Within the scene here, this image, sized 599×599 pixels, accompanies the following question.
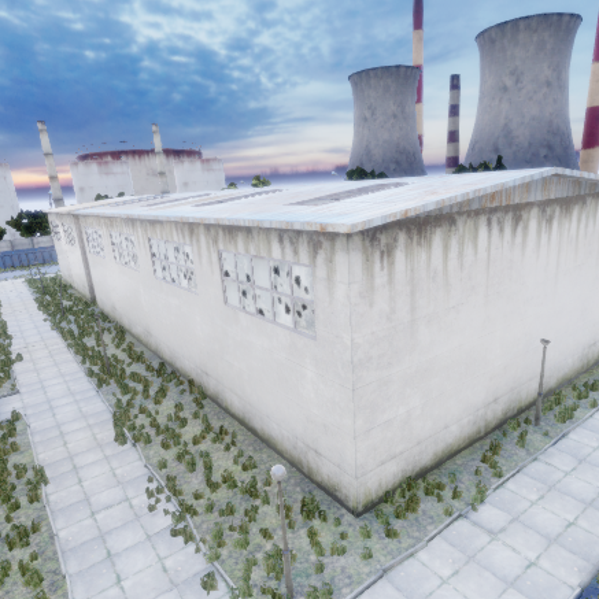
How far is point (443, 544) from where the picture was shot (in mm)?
10767

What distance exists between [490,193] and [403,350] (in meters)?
5.35

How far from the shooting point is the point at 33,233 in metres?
73.3

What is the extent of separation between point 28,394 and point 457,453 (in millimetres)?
20097

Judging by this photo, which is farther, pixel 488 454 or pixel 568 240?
pixel 568 240

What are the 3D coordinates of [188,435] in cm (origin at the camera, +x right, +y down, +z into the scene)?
(-429, 530, 1688)

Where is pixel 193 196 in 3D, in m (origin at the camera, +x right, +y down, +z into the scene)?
(-6.92, -6.70, 29.55)

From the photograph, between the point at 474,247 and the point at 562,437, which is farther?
the point at 562,437

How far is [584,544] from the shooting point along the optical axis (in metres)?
10.4

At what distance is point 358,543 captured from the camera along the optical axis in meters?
11.0

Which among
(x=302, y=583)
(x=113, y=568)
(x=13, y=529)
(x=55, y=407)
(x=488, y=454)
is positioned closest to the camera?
(x=302, y=583)

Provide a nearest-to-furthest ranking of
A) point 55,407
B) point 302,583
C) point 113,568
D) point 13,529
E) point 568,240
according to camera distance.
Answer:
point 302,583, point 113,568, point 13,529, point 568,240, point 55,407

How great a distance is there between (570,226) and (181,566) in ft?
55.8

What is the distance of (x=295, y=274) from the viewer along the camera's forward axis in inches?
1631

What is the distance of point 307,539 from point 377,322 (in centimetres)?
605

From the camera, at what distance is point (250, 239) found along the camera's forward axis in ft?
44.9

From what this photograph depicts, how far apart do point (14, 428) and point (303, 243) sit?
15248 mm

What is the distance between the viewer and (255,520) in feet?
39.4

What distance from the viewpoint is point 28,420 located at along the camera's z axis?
1909 cm

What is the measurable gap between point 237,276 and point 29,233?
71.7m

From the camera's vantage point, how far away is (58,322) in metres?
33.4

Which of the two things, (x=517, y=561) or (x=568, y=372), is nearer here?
(x=517, y=561)

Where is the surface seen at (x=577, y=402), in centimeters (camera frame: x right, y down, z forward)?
(1088, 404, 1663)
